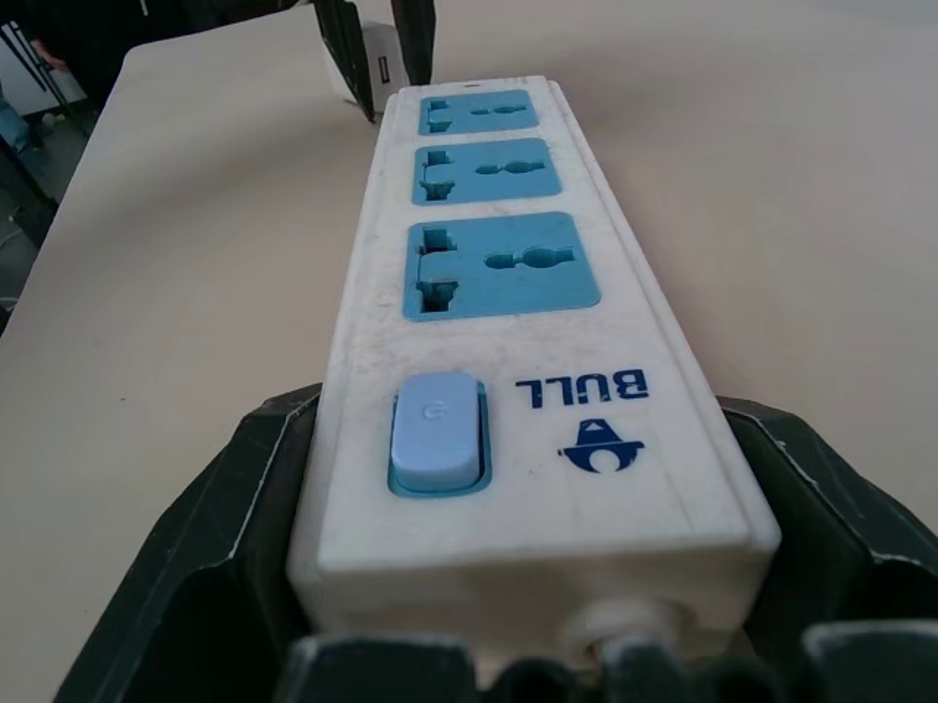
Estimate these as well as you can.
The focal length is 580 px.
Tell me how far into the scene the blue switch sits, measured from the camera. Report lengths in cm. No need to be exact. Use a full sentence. In this image, the depth of the blue switch is roughly 7 centimeters.
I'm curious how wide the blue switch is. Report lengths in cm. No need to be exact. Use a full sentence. The width of the blue switch is 1 centimeter.
